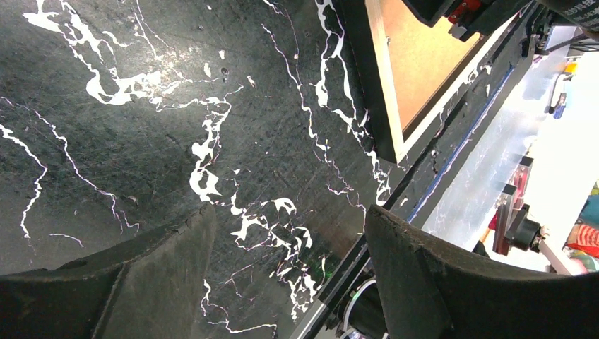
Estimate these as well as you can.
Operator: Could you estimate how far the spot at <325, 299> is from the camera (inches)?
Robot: That's 13.6 inches.
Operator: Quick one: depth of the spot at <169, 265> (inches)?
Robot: I'd estimate 3.7 inches.
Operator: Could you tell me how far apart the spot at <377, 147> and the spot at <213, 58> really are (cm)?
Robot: My estimate is 19.1 centimeters.
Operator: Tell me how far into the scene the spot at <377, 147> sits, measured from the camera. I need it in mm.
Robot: It's roughly 300 millimeters from the lens.
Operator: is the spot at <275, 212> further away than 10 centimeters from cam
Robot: Yep.
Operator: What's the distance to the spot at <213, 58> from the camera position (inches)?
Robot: The spot at <213, 58> sits about 6.3 inches away.
